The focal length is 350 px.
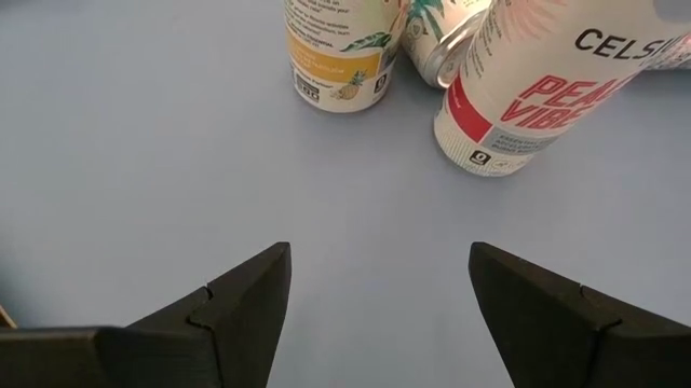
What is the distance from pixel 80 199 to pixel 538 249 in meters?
0.24

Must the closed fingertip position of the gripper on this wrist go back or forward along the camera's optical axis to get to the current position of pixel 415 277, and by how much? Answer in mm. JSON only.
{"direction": "forward", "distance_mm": 64}

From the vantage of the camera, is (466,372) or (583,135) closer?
(466,372)

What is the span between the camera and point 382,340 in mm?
163

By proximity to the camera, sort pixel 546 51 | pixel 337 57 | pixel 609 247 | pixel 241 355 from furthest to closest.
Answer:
pixel 609 247 > pixel 337 57 > pixel 546 51 > pixel 241 355

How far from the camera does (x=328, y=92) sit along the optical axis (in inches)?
7.10

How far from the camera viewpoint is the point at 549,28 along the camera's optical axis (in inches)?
4.11

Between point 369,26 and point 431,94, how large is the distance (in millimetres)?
83

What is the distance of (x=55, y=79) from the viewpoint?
200mm

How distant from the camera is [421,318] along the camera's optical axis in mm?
168

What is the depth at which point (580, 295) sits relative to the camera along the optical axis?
0.226 ft

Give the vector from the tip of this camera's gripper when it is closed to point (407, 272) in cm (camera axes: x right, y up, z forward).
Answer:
(1.9, -1.8, 6.5)

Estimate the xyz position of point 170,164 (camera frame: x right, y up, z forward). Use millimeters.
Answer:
(-96, 18, 187)

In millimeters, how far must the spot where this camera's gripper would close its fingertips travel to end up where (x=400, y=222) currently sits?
75

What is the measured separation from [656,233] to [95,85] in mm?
327

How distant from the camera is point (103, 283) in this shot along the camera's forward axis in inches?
6.52

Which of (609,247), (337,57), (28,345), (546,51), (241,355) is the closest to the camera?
(28,345)

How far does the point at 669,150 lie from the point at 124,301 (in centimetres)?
31.1

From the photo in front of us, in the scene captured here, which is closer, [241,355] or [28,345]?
[28,345]

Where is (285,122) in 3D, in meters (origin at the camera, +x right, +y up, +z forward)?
(-0.036, 0.043, 0.199)

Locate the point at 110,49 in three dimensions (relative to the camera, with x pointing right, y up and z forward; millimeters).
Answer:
(-144, 90, 209)

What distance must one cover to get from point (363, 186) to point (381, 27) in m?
0.08

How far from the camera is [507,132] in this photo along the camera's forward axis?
0.15 m

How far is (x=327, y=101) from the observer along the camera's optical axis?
7.39 inches

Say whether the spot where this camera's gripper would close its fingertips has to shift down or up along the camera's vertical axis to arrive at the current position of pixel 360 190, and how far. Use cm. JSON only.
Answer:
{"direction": "up", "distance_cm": 2.3}

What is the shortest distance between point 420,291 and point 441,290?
0.034ft

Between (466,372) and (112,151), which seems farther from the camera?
(112,151)
